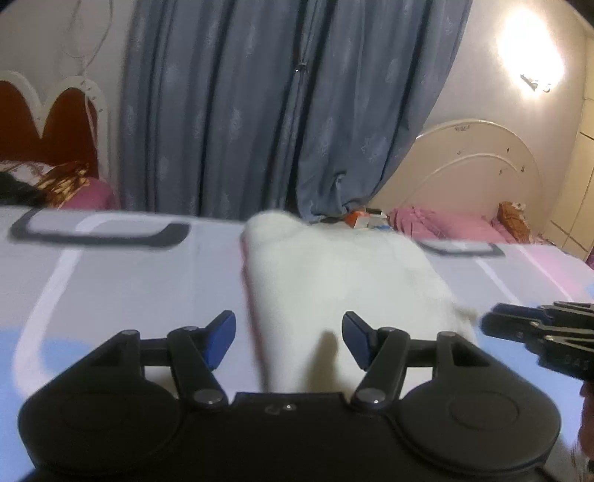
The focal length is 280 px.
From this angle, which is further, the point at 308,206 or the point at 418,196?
the point at 418,196

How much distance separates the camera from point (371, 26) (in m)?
0.806

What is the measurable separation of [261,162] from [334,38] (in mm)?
616

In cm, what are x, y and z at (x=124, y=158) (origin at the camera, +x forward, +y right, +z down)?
(92.9, -68.0, -38.1)

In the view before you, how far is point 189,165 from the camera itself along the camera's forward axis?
1.004 m

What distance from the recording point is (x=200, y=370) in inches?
2.78

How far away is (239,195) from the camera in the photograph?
1.164 metres

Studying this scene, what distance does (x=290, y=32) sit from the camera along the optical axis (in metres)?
0.830

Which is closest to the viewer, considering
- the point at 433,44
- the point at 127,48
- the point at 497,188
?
the point at 127,48

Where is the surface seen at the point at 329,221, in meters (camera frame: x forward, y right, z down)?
(1.222, 0.169, -0.139)

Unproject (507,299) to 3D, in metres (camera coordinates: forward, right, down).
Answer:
(0.282, 0.288, 0.063)

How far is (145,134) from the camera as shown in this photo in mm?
903

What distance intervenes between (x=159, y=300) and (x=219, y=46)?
100.3 cm

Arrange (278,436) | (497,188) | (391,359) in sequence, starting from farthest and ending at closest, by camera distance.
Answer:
(497,188) > (391,359) > (278,436)

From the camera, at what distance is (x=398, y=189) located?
4.266ft

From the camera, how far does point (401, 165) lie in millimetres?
1235

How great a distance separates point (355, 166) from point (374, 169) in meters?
0.089

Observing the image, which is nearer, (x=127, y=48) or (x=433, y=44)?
(x=127, y=48)

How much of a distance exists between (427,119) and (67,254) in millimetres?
1444

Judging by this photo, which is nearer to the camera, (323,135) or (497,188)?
(323,135)

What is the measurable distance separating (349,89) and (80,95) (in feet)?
3.694

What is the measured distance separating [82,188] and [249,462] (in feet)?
3.973

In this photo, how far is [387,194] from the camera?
4.283ft
